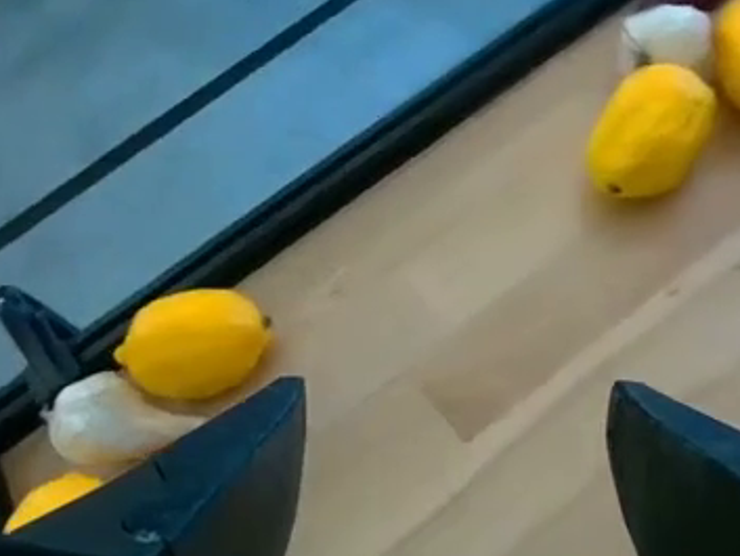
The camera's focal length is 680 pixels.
- Were the photo reflected across its horizontal midline, where would the garlic bulb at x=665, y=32 end up, left or right?
- right
- Is the claim 'the garlic bulb is not on the right side of the photo' correct?
- no
- To group a napkin with the yellow oval lemon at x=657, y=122, which side of the photo, right or left, should it be placed on?
- right
